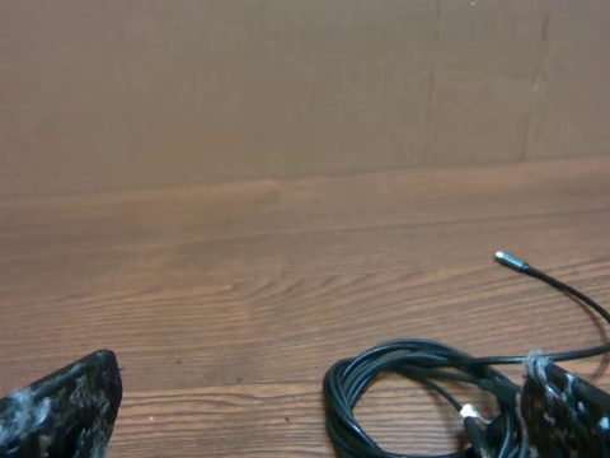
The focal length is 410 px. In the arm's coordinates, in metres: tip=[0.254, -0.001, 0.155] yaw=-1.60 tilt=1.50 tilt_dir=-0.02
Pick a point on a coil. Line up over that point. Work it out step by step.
Coil: at (428, 401)
Going straight down, the gripper lands: below the image
Error right in the image ≈ 0.059 m
Error up in the image ≈ 0.117 m
Image right, in the arm's axes = (cos(yaw), sin(yaw)) = (cos(-1.60), sin(-1.60)) = (-0.029, -1.000)
Image up, in the arm's axes = (-sin(yaw), cos(yaw)) = (1.000, -0.029)
Move = error right × image right + error up × image up = 0.059 × (-0.029, -1.000) + 0.117 × (1.000, -0.029) = (0.115, -0.062) m
Target = tip + move = (0.254, -0.001) + (0.115, -0.062) = (0.369, -0.063) m
Length of the move = √(0.115² + (-0.062)²) = 0.131 m
Already lined up (within 0.02 m)? 0.131 ≥ 0.02, so no
